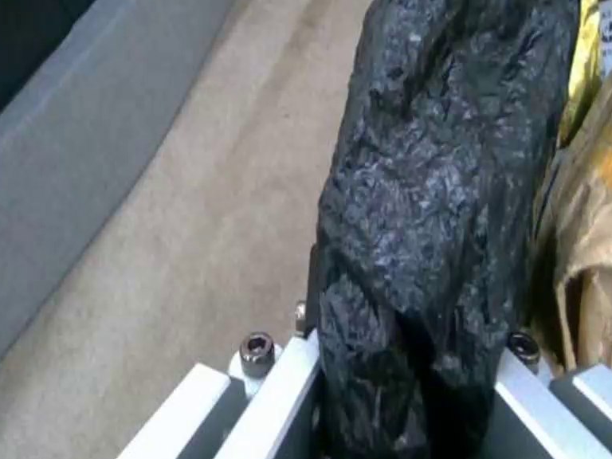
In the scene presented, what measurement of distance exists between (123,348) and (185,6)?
1.415 ft

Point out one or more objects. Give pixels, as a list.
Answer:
- yellow-silver wrapper (594,38)

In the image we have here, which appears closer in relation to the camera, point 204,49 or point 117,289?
point 117,289

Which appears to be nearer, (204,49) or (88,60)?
(88,60)

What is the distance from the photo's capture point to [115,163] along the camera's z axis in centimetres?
60.6

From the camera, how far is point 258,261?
0.561 m

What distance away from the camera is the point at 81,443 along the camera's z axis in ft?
1.599

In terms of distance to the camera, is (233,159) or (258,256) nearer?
(258,256)

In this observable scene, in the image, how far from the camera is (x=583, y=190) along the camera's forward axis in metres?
0.126

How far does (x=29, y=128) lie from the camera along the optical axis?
0.484 meters

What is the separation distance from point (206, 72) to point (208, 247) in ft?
0.973

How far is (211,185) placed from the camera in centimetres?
63.2

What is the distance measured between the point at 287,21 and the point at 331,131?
0.822 ft

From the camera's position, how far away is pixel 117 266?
0.589m

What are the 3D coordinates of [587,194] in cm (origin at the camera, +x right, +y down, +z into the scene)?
(9.4, -0.9, 12.5)

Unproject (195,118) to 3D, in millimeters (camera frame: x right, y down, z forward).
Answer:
(-195, -147, 700)

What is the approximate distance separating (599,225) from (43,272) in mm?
634

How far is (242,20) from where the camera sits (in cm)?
80.4
